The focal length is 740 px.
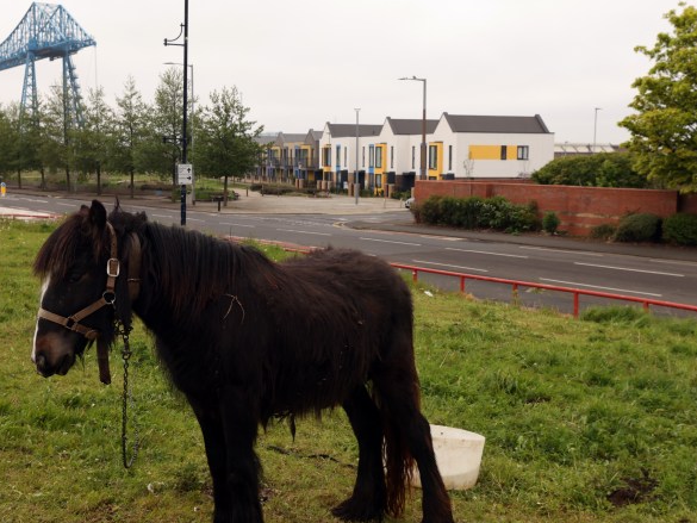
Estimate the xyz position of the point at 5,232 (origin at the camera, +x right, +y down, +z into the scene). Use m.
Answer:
(-10.49, -0.87, 22.47)

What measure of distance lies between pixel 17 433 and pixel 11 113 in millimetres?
79098

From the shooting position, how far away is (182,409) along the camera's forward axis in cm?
706

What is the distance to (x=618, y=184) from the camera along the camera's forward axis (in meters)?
36.8

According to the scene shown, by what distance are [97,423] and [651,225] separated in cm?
2665

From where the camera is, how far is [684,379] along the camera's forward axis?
26.8ft

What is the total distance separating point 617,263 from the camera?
80.9 ft

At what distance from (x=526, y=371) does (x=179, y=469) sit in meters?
4.34

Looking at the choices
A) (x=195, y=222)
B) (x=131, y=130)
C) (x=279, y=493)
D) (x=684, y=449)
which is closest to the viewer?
(x=279, y=493)

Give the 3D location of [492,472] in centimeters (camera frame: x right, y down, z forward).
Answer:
(115, 168, 595)

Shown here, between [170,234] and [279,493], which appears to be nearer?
[170,234]

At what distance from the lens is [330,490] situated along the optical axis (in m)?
5.55

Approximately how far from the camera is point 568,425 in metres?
6.87

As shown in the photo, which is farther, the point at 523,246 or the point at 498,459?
the point at 523,246

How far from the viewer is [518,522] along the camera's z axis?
5206 mm

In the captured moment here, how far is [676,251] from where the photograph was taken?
90.1 feet

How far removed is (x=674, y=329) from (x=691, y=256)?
53.1ft

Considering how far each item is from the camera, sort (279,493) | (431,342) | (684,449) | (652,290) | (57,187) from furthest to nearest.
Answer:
(57,187), (652,290), (431,342), (684,449), (279,493)

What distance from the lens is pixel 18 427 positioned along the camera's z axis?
6.23m

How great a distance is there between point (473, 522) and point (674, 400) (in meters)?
3.43

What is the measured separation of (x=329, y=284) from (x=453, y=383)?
376cm

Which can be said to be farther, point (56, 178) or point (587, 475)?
point (56, 178)

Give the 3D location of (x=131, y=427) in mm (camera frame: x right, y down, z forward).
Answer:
(-1885, 1438, 6419)
